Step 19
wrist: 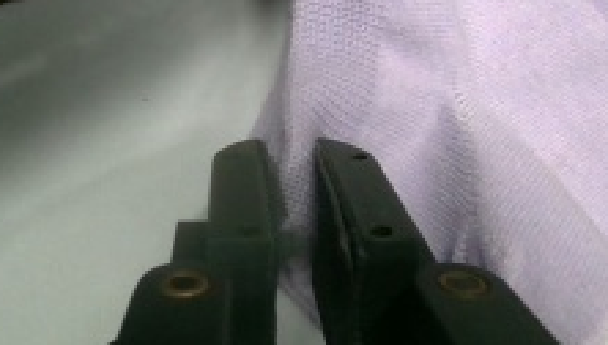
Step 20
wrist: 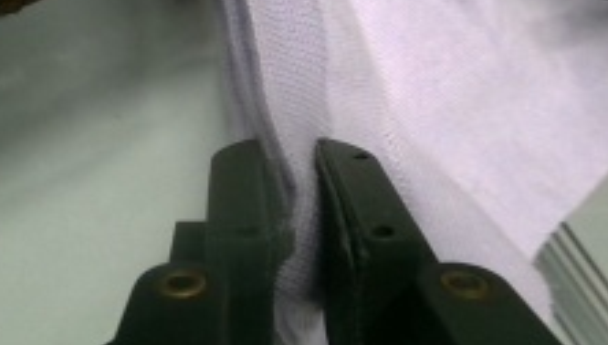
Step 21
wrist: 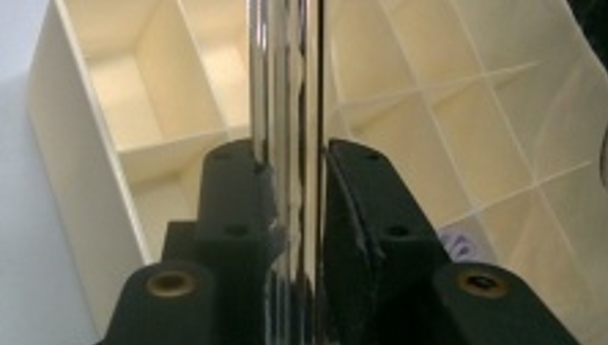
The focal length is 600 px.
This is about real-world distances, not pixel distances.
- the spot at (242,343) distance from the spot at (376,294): 1.9cm
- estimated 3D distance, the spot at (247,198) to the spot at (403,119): 21.7cm
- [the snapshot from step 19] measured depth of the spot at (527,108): 12.3cm
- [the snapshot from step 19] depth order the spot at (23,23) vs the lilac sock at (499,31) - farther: the lilac sock at (499,31)
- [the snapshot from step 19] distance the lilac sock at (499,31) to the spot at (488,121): 2.8cm
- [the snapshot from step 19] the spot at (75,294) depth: 9.9cm
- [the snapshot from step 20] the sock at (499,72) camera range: 15.5cm
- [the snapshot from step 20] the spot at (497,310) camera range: 6.6cm
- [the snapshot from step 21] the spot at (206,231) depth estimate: 8.2cm
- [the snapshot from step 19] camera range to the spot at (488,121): 11.1cm
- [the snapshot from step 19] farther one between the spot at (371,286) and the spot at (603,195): the spot at (603,195)
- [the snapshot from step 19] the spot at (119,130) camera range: 10.9cm
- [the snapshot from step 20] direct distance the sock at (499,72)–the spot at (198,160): 8.1cm
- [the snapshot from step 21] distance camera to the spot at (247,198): 9.1cm
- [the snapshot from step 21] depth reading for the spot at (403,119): 29.8cm
